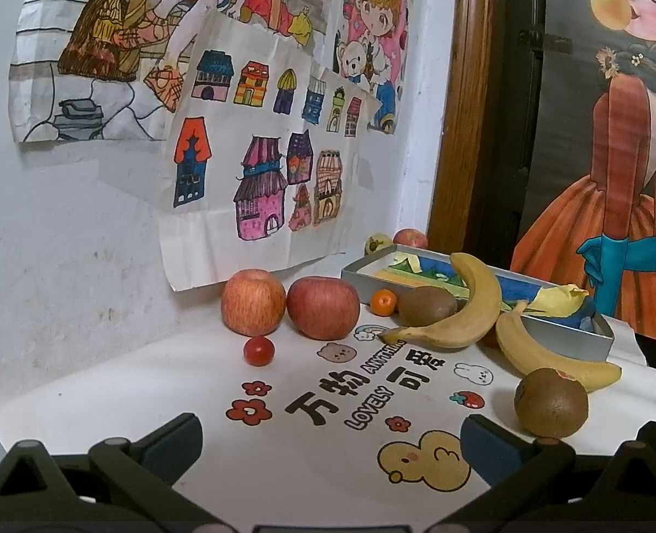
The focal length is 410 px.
Calculate the distance from the surface at [353, 111] to the surface at [342, 218].
[a] 30.8 centimeters
[b] 15.8 centimeters
[b] 15.8 centimeters
How far is the surface at [638, 265] to the surface at [350, 83]?
[a] 79.2 centimeters
[b] 141.2 centimeters
[a] 79.2 centimeters
Along the viewing direction, how far away is the surface at [599, 147]?
[a] 42.1 centimeters
[b] 76.7 centimeters
[b] 76.7 centimeters
Camera distance of the surface at [342, 218]?
[a] 59.1 centimeters
[b] 116.1 centimeters
[a] 59.1 centimeters
Could you estimate how far the surface at [353, 111] is from the camera?
[a] 55.4 centimeters
[b] 25.3 centimeters
[a] 55.4 centimeters
The surface at [633, 521] and the surface at [57, 470]: distance?
[a] 5.6 centimeters
[b] 8.1 centimeters
[c] 16.9 centimeters
[d] 11.7 centimeters
[d] 11.7 centimeters
How far does the camera sit from the surface at [633, 521]?
[a] 3.1 centimeters
[b] 4.5 centimeters
[b] 4.5 centimeters
checking depth order, the surface at [638, 265] or the surface at [57, 470] nearer the camera?
[a] the surface at [638, 265]
[b] the surface at [57, 470]
[b] the surface at [57, 470]
